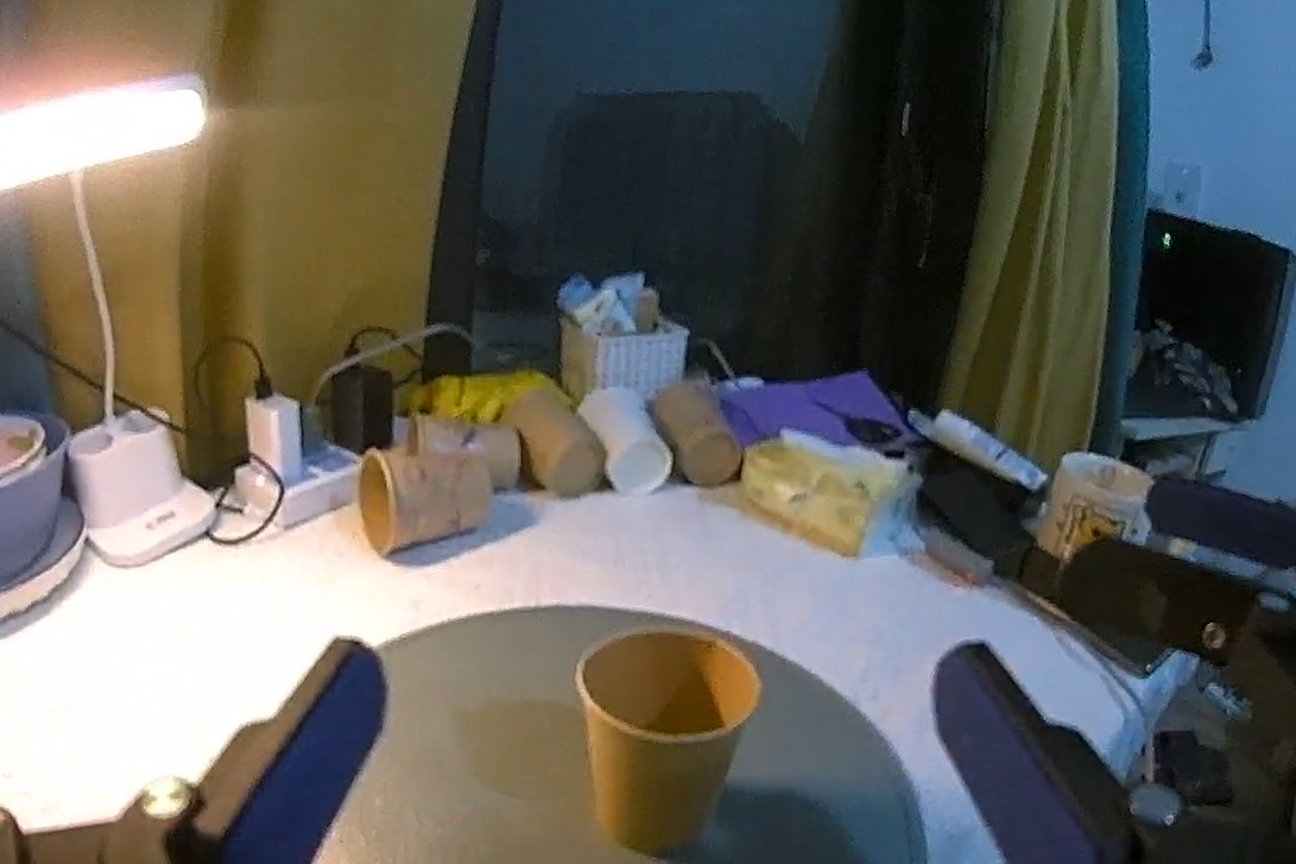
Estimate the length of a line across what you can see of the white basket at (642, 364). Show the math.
Physical size ≈ 11.9 cm
Opposite edges: (561, 357), (686, 357)
Size in pixels = 686 - 561 = 125 px
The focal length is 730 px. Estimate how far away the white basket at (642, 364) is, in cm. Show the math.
Depth = focal length * physical size / size in pixels = 730 * 11.9 / 125 = 69.5 cm
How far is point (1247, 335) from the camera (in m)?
1.35
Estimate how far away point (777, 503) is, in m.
0.57
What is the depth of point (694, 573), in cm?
50.6
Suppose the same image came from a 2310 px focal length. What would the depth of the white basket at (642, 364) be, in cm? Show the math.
Depth = focal length * physical size / size in pixels = 2310 * 11.9 / 125 = 219.9 cm
